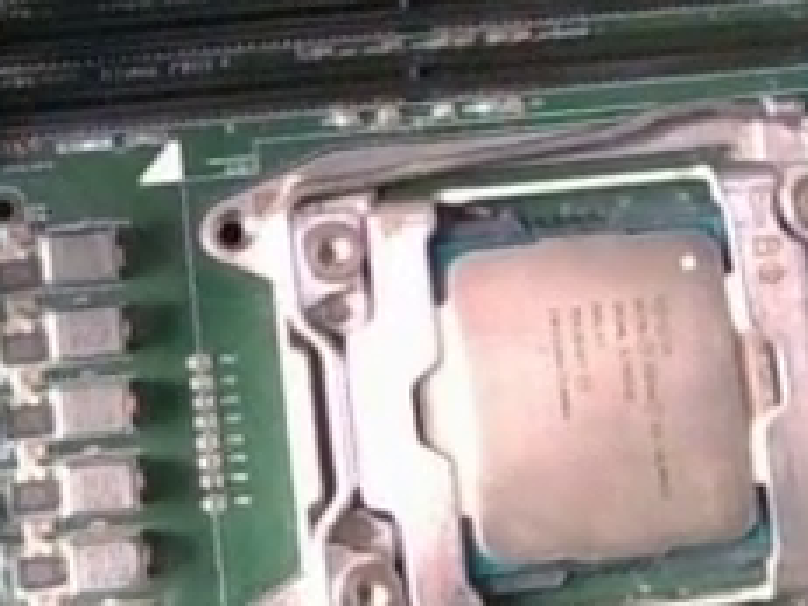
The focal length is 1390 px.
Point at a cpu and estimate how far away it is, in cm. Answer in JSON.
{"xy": [606, 394], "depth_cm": 18.7}
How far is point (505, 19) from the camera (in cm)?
20.1
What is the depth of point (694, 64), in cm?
20.1
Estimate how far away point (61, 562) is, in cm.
18.8
